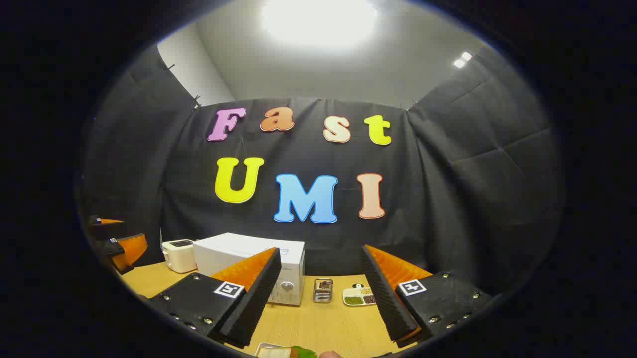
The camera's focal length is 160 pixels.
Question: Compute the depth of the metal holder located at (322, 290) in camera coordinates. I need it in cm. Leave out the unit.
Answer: 45.9

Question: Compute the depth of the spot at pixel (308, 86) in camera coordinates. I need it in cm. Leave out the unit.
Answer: 201.3

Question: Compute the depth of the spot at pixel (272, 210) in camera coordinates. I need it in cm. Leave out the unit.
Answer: 82.7

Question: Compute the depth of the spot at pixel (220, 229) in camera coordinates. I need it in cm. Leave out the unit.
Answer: 77.1

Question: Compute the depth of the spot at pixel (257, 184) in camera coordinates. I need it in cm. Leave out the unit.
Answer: 85.9

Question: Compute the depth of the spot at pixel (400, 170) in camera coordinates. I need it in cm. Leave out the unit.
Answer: 92.5

